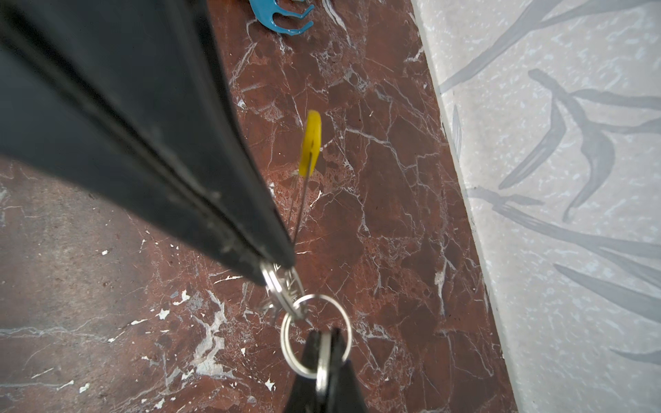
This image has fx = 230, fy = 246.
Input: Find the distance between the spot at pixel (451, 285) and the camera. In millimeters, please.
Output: 395mm.
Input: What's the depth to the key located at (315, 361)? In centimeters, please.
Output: 7.4cm.
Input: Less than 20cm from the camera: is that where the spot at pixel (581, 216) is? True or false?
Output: False.
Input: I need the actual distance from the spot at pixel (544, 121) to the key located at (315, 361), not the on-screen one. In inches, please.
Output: 18.0in.
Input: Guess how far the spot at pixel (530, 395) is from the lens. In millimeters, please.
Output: 421mm.
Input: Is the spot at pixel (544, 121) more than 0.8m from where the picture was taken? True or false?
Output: False.
